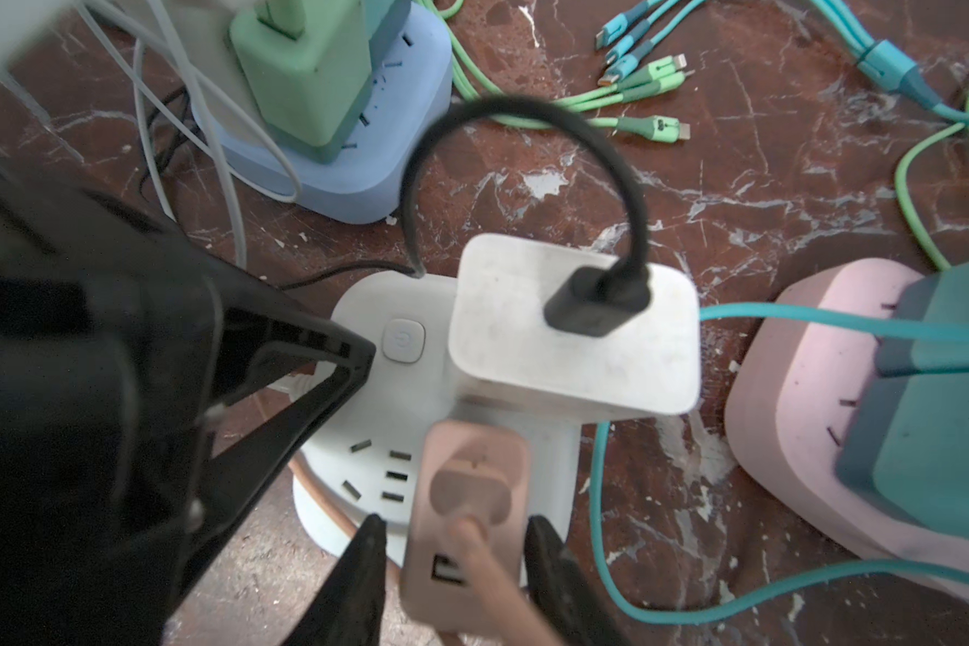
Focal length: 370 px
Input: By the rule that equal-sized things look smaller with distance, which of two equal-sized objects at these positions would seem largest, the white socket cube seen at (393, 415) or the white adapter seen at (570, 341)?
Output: the white adapter
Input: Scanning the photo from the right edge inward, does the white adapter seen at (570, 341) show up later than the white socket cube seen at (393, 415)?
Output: no
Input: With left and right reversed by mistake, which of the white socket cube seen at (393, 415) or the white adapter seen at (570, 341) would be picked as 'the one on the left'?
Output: the white adapter
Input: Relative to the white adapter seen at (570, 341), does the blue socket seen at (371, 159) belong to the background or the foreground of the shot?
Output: the background
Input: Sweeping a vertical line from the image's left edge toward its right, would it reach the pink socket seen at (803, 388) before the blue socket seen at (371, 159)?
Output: no
